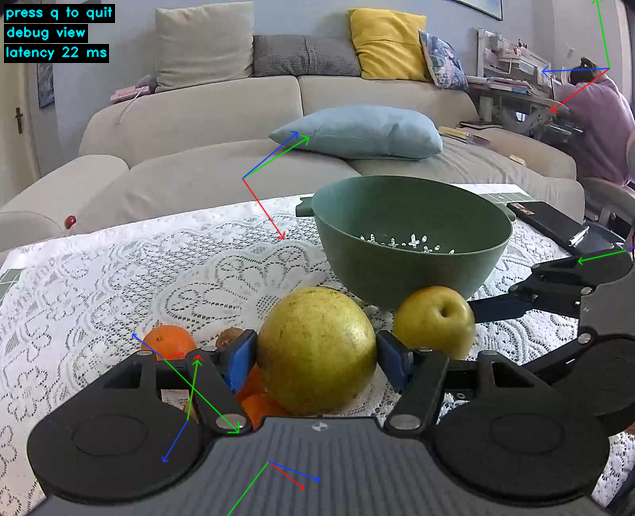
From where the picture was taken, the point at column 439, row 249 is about 34.7 centimetres away.
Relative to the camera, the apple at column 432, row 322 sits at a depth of 17.0 centimetres.
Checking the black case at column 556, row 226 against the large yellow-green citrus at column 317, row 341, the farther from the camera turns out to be the black case.
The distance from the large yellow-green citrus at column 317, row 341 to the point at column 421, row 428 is 7.4 centimetres.
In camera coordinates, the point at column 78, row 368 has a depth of 19.2 centimetres.
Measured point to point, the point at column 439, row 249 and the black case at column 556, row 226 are 28.2 centimetres apart.
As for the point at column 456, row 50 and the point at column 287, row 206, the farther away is the point at column 456, row 50.
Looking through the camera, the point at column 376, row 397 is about 19.1 centimetres away.
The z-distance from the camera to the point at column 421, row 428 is 5.6 centimetres.
